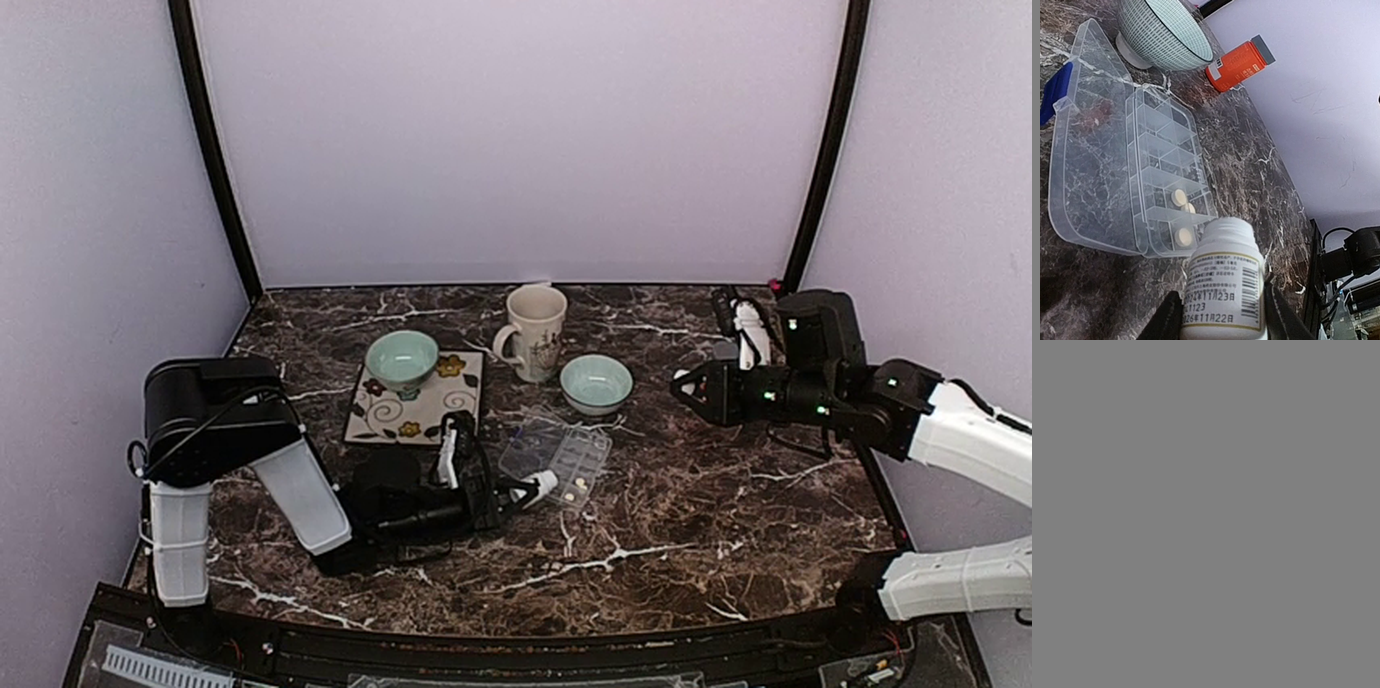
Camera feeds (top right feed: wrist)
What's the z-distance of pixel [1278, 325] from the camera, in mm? 65
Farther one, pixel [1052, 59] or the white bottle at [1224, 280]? pixel [1052, 59]
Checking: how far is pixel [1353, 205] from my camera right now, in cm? 59.6
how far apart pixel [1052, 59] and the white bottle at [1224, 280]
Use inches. 6.4
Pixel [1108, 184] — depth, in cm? 13.3
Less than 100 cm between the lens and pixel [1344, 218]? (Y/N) Y
